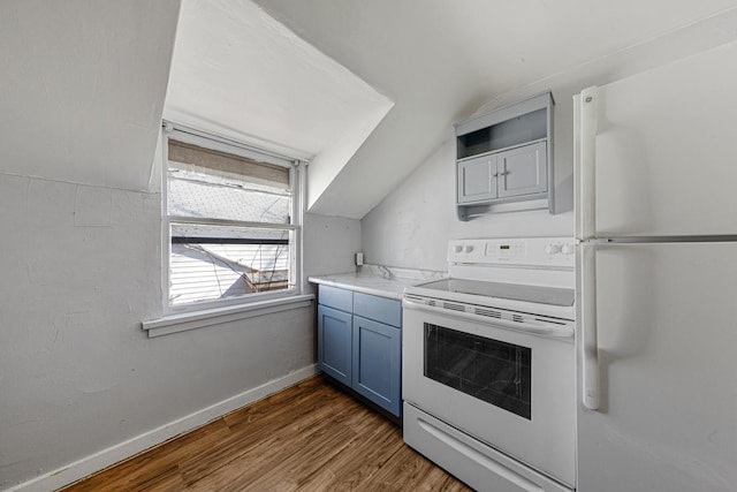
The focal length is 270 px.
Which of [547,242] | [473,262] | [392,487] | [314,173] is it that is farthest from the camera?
[314,173]

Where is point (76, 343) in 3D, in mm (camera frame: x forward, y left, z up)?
(1364, 1463, -490)

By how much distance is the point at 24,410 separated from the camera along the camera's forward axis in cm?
125

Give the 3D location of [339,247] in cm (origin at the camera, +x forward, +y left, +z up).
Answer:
(261, 28, -1)

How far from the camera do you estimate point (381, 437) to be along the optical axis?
1655mm

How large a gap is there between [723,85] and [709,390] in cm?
80

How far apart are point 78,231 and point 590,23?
2.72m

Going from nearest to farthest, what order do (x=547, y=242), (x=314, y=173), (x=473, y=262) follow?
(x=547, y=242), (x=473, y=262), (x=314, y=173)

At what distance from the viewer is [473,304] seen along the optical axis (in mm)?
1271

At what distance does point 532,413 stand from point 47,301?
88.3 inches

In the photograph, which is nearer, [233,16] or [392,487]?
[233,16]

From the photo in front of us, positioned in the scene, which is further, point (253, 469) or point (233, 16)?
point (253, 469)

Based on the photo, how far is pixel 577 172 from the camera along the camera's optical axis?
0.91m

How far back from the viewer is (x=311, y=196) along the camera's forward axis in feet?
7.52

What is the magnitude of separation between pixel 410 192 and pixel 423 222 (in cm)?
30

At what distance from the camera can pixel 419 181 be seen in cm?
228

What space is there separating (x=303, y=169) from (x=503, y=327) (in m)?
1.91

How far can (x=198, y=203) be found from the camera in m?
1.83

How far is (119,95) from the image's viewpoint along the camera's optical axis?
3.69 feet

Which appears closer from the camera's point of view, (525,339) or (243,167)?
(525,339)

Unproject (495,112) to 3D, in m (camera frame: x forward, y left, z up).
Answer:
(1.69, -0.79, 0.83)

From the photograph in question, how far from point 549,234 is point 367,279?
1331mm

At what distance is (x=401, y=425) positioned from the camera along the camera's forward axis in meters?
1.73
